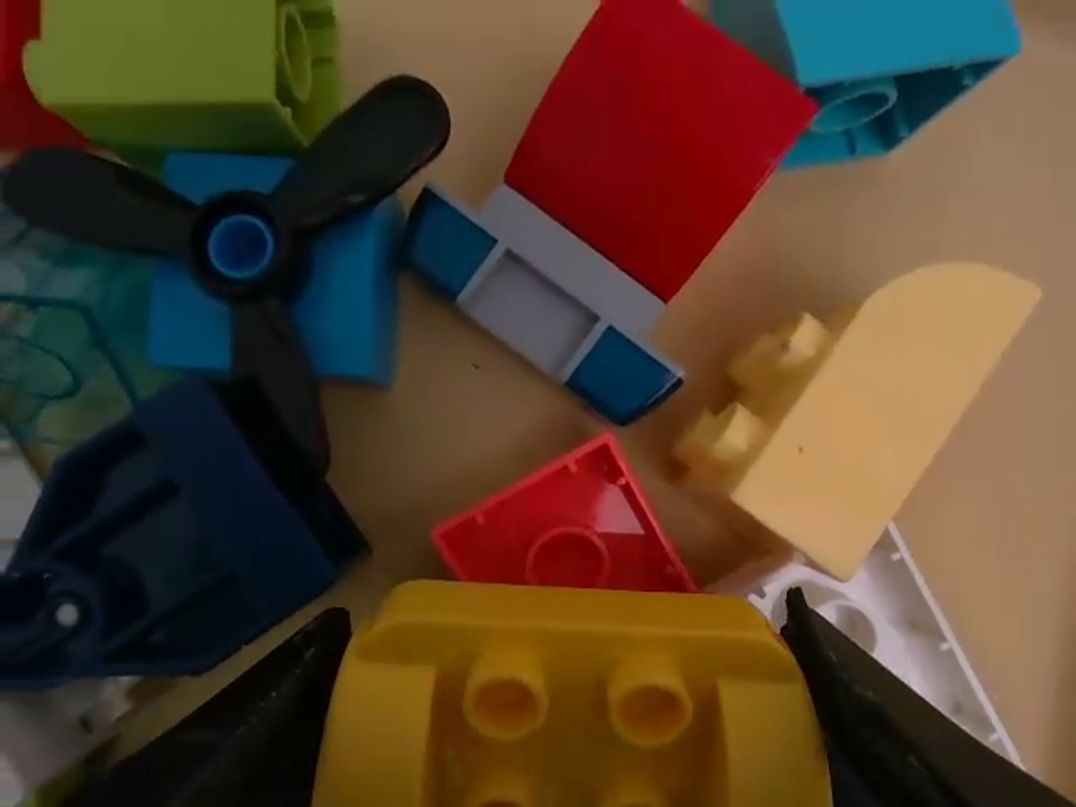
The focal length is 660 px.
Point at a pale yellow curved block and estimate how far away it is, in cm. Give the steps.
Position in the image: (890, 412)
Edge pixels: (756, 520), (933, 264)
Size in the image = sqrt((933 - 756)**2 + (520 - 264)**2) = 311 px
Actual size ~ 4.2 cm
Distance = focal length * actual size / size in the image = 660 * 4.2 / 311 = 8.9 cm
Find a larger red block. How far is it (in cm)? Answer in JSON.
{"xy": [664, 126], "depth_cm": 9.2}
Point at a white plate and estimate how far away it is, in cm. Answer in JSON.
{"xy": [917, 648], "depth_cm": 11.0}
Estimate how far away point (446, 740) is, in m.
0.075
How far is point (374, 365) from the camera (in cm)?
9.8
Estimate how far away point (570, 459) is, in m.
0.103
